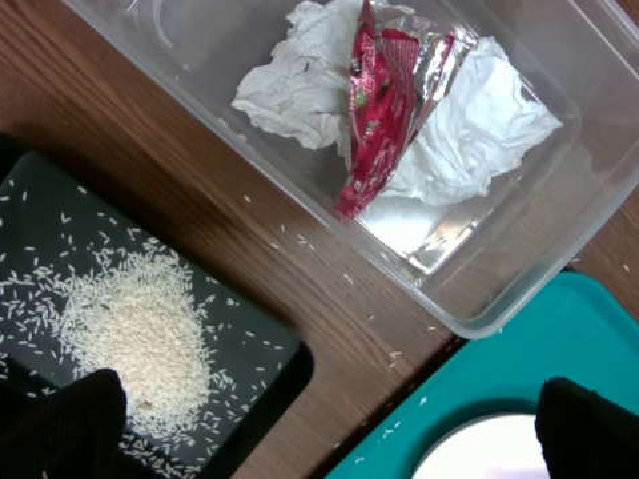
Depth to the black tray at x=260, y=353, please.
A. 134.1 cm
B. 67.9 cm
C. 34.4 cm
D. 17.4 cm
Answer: C
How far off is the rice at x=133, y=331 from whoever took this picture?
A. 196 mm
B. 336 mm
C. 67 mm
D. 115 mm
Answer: B
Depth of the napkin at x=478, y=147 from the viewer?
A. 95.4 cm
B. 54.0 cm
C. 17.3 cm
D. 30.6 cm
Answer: D
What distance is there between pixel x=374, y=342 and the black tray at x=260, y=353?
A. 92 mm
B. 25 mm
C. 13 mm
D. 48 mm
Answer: A
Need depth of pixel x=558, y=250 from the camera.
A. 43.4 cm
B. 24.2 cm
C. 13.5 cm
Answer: B
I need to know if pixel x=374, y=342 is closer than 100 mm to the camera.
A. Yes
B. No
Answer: B
